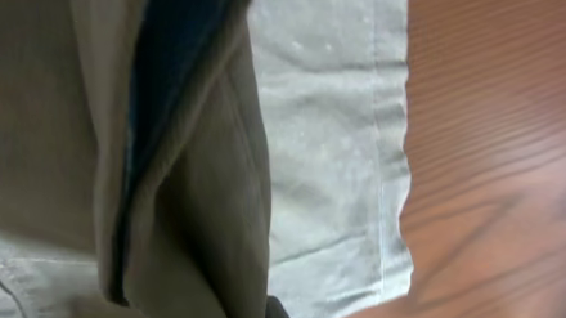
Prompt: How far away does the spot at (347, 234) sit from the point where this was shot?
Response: 0.236m

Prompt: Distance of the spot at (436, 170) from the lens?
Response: 0.252m

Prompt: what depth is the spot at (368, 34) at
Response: 0.204m

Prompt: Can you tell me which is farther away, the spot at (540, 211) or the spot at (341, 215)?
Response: the spot at (540, 211)

